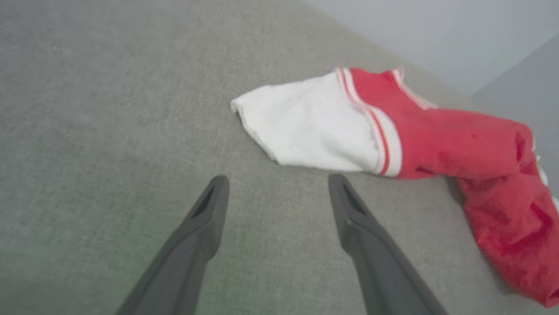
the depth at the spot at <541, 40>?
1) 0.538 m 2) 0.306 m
1

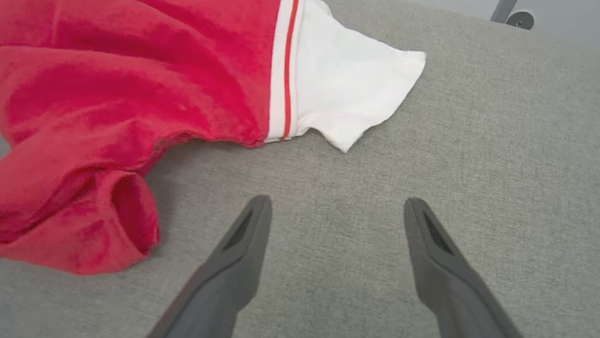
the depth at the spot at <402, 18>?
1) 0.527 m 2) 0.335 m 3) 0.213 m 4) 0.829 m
2

